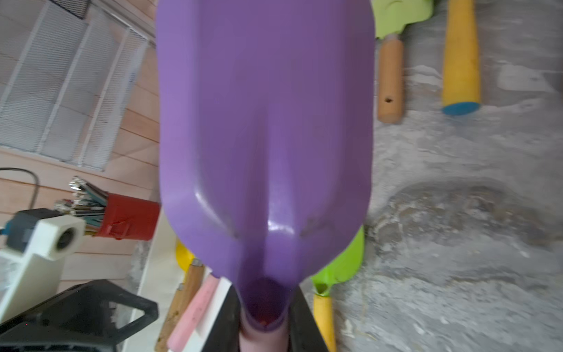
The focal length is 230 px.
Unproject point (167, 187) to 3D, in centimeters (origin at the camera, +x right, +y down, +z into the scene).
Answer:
(-3.5, 0.3, 6.9)

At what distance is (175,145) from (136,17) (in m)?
0.71

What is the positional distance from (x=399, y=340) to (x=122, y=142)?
70.8cm

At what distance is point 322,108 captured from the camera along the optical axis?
0.06 m

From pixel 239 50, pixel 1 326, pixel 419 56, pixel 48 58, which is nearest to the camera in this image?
pixel 239 50

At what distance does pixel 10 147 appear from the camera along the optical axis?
1.349 feet

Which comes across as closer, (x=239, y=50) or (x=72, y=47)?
(x=239, y=50)

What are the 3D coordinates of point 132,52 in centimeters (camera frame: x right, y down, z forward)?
(-37.9, -29.3, 54.7)

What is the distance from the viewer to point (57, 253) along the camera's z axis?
7.40 inches

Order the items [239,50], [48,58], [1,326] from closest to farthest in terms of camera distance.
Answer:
[239,50], [1,326], [48,58]

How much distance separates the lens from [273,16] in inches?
2.33

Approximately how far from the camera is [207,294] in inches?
12.91

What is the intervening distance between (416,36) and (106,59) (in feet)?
2.08

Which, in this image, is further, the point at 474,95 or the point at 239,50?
the point at 474,95

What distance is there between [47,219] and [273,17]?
0.25 m

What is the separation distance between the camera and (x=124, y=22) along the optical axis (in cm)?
53.0

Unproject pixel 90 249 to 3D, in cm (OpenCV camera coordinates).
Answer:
(-49.1, 17.6, 56.9)

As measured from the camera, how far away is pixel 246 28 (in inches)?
2.32

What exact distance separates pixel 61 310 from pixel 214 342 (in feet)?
0.67

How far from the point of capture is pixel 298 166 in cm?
6.5

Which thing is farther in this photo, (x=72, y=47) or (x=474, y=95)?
(x=72, y=47)

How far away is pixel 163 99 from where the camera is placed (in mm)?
65

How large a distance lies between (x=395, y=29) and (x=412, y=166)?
0.14m
